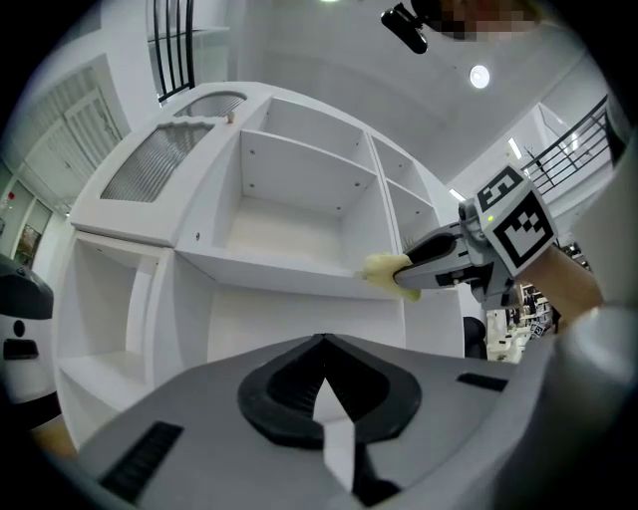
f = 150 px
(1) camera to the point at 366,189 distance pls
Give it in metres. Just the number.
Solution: 0.445
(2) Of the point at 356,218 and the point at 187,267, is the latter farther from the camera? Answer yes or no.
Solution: No.
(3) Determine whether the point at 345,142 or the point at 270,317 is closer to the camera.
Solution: point at 270,317
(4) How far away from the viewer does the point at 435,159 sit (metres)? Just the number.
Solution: 2.978
